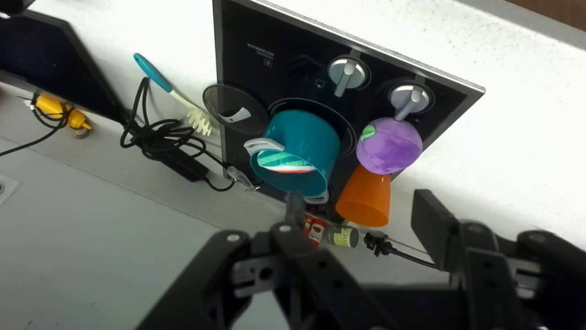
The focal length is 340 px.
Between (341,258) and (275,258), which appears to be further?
(341,258)

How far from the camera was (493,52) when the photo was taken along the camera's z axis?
0.965ft

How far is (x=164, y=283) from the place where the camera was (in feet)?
2.337

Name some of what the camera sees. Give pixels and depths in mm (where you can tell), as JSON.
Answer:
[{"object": "blue pot", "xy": [311, 137], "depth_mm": 433}, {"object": "dark lid", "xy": [230, 101], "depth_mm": 505}, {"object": "teal-handled pasta server", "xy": [168, 87], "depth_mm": 533}, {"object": "black cooktop", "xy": [288, 37], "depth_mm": 367}, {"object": "orange cup", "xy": [366, 198], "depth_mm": 459}, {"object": "black cable", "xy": [157, 138]}]

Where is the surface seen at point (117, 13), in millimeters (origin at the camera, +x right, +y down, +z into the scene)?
(-230, -198, 439)

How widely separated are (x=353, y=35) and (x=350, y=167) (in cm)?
25.2

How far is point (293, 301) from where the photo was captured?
0.344 ft

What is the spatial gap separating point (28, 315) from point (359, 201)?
2.270 ft

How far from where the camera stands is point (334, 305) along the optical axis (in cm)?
7.9

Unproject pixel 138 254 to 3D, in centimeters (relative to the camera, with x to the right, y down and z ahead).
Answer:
(-33.7, 19.4, 73.1)

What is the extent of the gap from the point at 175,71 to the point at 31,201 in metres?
0.530

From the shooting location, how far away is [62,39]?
0.513 metres

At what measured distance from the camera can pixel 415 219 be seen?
0.163 m

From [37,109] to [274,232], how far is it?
0.900 meters

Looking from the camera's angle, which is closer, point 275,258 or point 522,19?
point 275,258

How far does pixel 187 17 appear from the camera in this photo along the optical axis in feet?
1.304

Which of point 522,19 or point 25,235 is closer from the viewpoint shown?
point 522,19

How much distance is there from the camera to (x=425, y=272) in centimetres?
81.3
